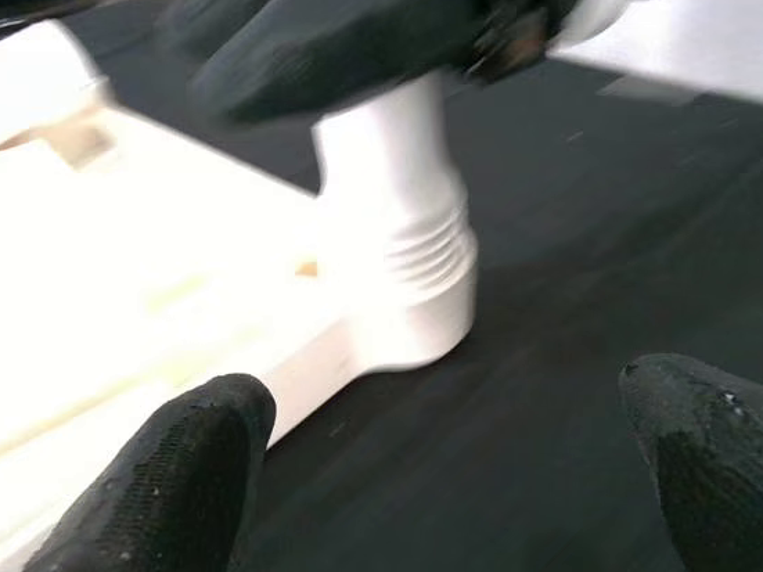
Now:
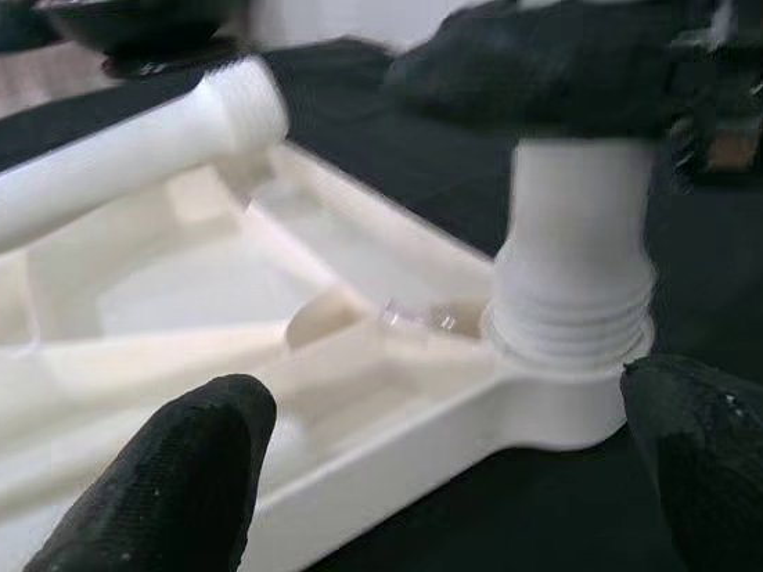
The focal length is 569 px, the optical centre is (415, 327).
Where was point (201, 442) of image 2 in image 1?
on the gripper
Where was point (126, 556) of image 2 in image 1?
on the gripper
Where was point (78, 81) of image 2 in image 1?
out of view
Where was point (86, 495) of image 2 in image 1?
on the gripper
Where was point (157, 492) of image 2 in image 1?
on the gripper
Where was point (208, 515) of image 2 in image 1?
on the gripper
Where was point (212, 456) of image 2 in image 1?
on the gripper
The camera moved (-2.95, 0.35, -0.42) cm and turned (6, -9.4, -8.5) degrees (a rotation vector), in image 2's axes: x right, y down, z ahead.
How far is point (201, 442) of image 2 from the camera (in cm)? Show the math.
Same point in image 1: it moves with the camera, so can't triangulate
Depth ≈ 7.4 cm
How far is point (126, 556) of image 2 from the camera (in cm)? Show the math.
Same point in image 1: it moves with the camera, so can't triangulate
Depth ≈ 5.8 cm
